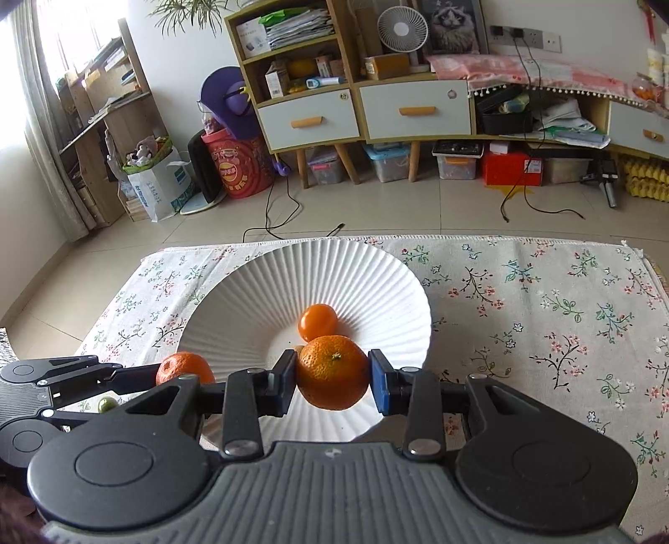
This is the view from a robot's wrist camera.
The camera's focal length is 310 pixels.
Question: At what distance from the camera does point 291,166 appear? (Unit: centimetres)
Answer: about 121.0 centimetres

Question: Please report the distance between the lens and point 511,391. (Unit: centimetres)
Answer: about 7.6 centimetres

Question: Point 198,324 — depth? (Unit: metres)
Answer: about 0.265 metres

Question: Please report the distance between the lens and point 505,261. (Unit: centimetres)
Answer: about 27.9 centimetres

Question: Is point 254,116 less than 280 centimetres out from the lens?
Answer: yep

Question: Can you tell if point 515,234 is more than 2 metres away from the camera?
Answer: nope

